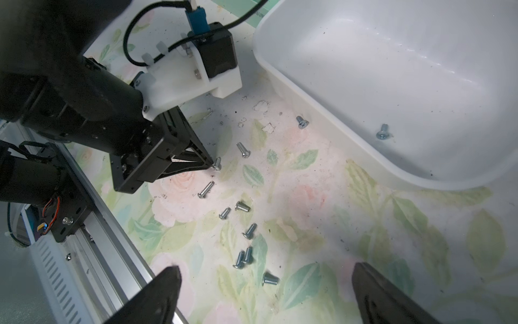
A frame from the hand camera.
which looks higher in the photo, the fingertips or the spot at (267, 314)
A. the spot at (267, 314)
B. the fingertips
B
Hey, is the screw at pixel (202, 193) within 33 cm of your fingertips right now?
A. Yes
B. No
A
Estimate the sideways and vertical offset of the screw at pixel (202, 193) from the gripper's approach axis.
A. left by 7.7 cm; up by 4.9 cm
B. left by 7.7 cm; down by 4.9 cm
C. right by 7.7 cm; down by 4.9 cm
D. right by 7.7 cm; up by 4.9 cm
B
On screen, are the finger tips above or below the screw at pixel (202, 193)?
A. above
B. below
B
